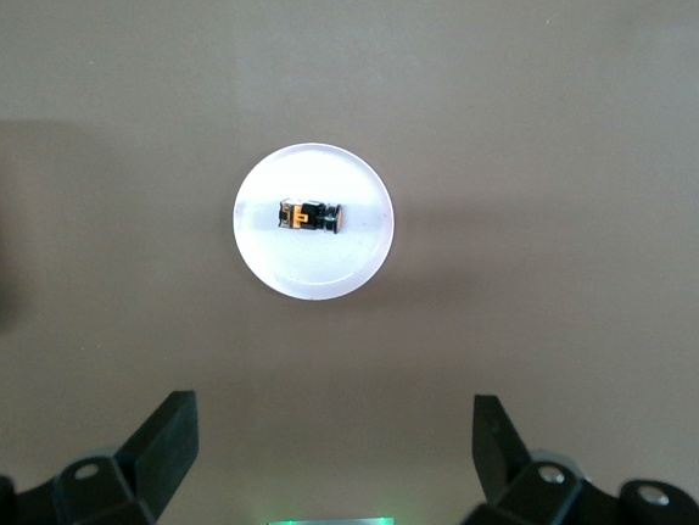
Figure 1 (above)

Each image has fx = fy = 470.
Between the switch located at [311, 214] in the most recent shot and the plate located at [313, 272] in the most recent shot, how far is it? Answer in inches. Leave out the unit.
3.3
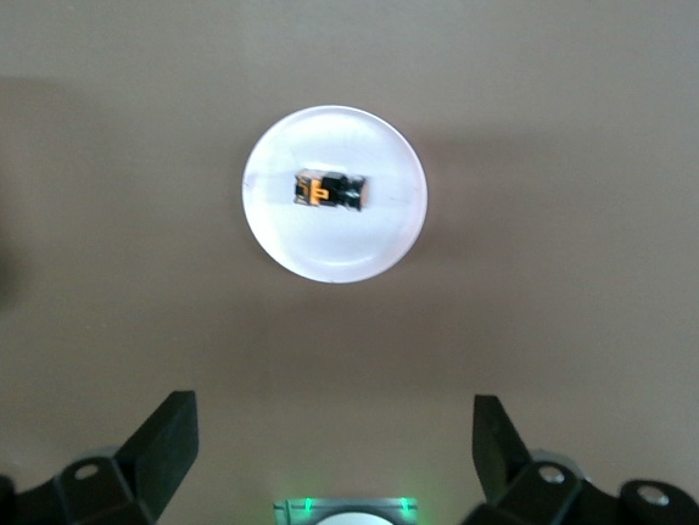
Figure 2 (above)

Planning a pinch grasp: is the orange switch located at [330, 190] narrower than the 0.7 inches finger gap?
no
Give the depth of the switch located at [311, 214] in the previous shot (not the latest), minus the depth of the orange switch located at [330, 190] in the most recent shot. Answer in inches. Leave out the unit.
2.7
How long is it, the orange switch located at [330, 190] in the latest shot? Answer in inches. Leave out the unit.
2.7
